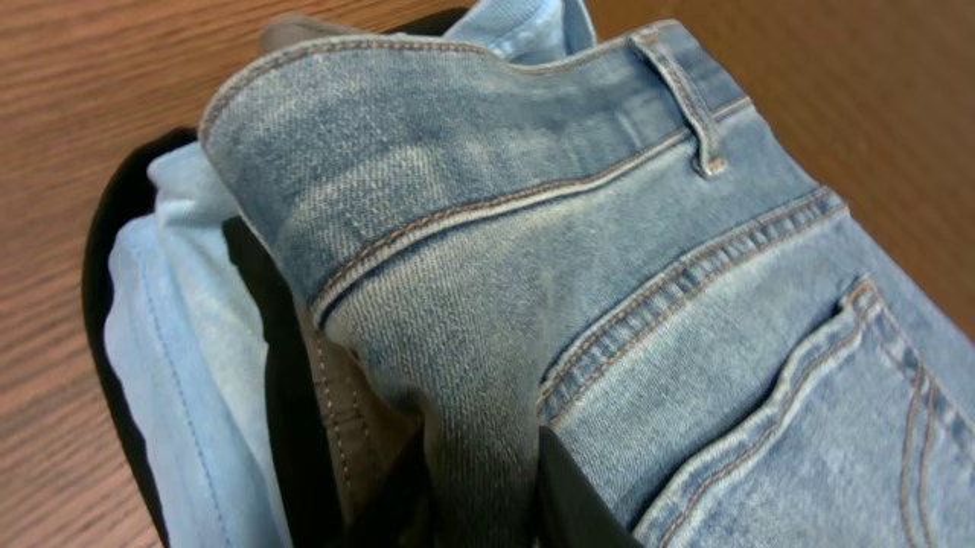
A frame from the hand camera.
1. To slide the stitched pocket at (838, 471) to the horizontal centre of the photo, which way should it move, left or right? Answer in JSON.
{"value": "left"}
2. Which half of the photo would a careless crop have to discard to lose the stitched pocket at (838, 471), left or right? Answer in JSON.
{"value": "right"}
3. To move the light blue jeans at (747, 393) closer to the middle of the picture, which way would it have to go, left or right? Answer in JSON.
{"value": "left"}
